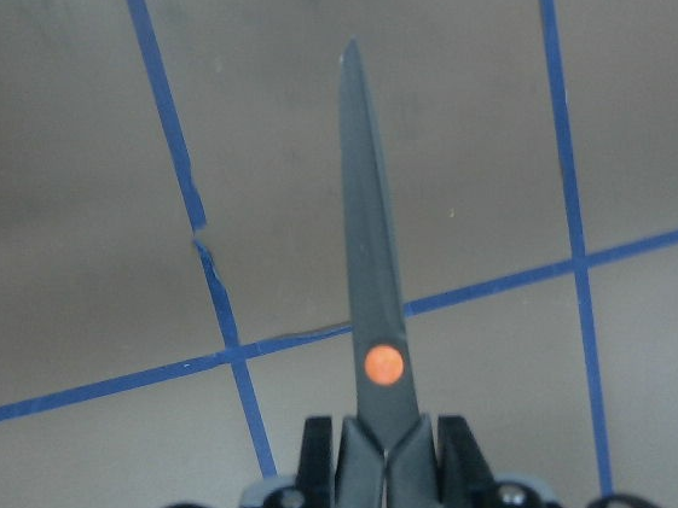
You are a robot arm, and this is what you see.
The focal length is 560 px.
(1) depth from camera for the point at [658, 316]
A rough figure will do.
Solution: 397 millimetres.
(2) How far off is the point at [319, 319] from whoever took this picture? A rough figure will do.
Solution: 365 millimetres.
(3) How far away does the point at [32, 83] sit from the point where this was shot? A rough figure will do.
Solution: 314 millimetres.
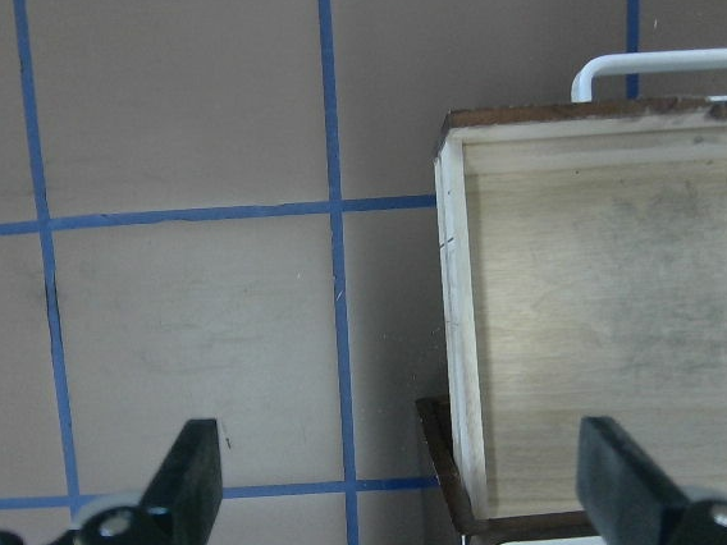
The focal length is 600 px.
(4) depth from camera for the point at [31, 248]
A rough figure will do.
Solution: 491 millimetres.
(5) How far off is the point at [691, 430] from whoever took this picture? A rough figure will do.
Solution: 377 millimetres.
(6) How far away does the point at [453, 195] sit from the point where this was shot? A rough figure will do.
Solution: 342 millimetres.
